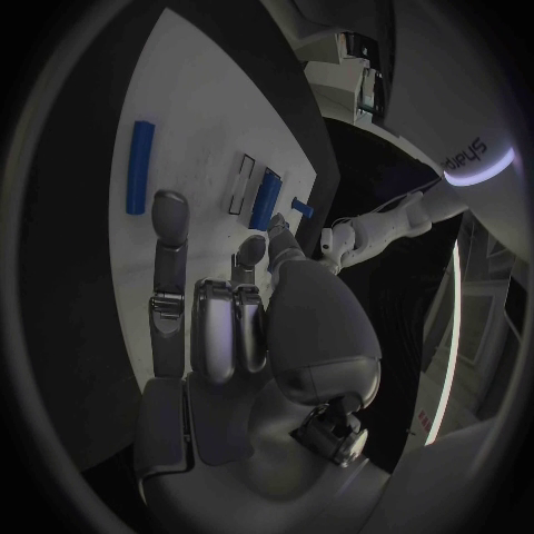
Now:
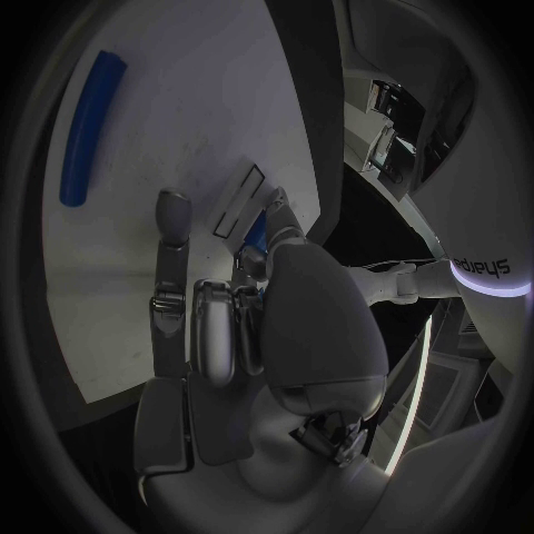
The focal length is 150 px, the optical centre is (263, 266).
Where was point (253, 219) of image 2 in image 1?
[255, 194]
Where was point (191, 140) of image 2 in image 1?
[200, 155]
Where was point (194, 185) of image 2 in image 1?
[208, 183]
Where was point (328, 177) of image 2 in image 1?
[313, 139]
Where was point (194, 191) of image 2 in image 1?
[209, 188]
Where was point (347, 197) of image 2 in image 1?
[346, 151]
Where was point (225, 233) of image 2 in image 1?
[237, 210]
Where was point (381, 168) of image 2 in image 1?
[372, 111]
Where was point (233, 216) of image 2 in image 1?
[239, 196]
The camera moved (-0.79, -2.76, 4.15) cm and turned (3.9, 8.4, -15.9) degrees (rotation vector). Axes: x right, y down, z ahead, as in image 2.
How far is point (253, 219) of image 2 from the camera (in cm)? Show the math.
Match in image 1: (255, 194)
Lens distortion: too large to triangulate
Depth by eye ≈ 13.7 cm
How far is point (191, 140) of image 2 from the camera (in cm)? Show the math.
Match in image 1: (200, 155)
Lens distortion: too large to triangulate
Depth by eye ≈ 7.0 cm
